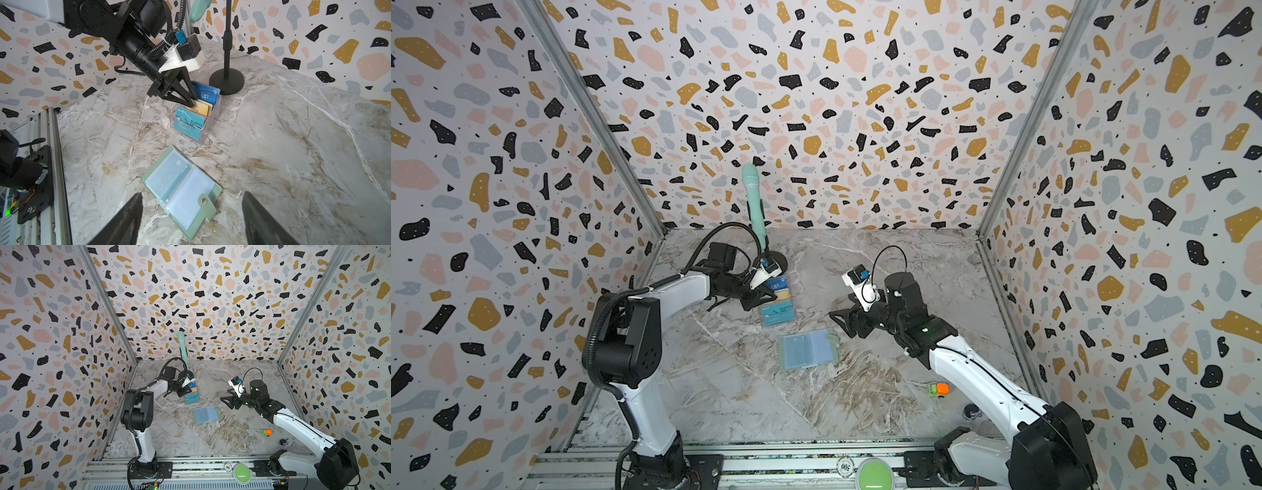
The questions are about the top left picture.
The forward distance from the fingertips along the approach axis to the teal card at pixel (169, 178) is 6.2 inches.
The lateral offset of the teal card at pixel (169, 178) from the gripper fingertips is 1.9 inches to the left.
